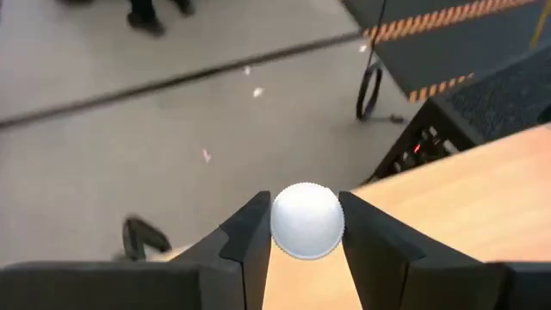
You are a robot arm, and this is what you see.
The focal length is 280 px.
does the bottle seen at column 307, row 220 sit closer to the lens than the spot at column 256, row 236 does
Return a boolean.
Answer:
False
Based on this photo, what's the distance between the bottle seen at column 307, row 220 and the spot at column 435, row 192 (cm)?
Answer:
20.1
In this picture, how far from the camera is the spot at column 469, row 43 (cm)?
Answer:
172.0
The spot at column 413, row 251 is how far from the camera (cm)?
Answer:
6.1
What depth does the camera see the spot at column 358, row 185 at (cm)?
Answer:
134.0
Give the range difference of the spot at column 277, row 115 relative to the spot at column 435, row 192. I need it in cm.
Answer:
127.5
